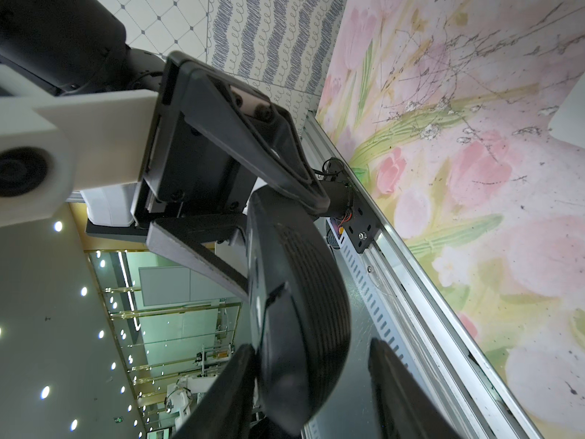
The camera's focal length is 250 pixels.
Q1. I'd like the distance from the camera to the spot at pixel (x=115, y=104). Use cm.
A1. 11.8

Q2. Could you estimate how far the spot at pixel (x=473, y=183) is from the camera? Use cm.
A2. 24.1

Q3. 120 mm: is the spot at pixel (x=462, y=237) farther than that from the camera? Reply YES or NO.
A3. YES.

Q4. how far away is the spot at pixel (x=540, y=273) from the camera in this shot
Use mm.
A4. 188

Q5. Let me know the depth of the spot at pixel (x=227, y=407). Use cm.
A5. 7.1

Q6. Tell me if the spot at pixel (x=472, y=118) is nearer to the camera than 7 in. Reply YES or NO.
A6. NO.

